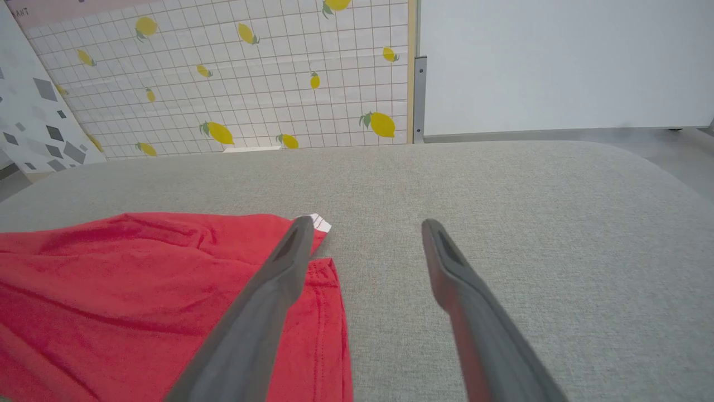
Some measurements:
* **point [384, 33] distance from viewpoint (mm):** 764
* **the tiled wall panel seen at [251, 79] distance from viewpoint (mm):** 873
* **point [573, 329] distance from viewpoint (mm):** 182
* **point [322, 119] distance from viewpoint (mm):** 931
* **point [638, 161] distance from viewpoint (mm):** 356
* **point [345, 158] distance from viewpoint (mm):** 413
